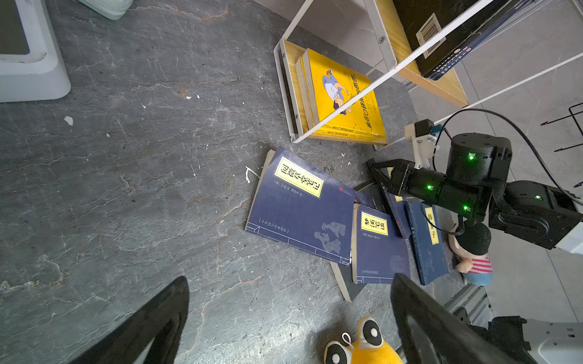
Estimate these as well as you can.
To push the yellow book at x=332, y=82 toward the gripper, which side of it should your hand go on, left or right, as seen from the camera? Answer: right
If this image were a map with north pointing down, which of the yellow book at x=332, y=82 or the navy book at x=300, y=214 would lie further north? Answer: the navy book
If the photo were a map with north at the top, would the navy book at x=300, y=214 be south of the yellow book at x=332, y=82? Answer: yes
